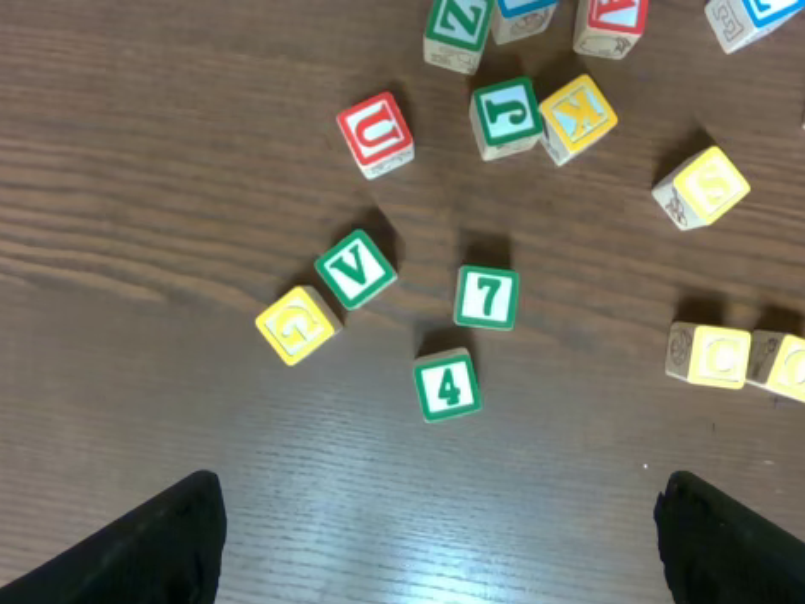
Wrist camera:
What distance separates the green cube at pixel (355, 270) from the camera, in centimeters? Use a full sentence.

The distance between the lens and the green cube at pixel (355, 270) is 27.9 cm.

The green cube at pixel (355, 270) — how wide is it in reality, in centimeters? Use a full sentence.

The span of the green cube at pixel (355, 270) from edge to edge is 3.1 cm.

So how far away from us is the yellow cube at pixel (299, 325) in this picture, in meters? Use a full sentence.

The camera sees the yellow cube at pixel (299, 325) at a depth of 0.280 m.

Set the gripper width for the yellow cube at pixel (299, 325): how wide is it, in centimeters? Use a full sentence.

The estimated width of the yellow cube at pixel (299, 325) is 3.3 cm.

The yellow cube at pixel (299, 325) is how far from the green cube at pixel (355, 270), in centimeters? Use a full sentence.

The distance of the green cube at pixel (355, 270) from the yellow cube at pixel (299, 325) is about 4.0 cm.

